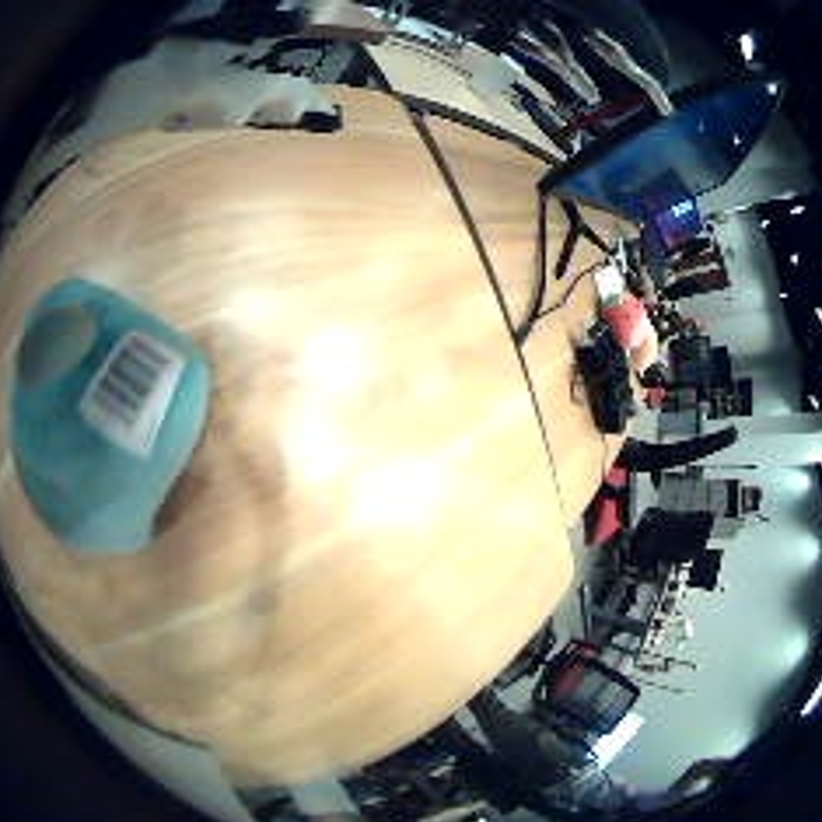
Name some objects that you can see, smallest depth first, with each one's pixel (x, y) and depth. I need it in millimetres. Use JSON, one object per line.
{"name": "black electronic device", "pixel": [603, 365], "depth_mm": 409}
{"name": "red and white object", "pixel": [624, 313], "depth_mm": 468}

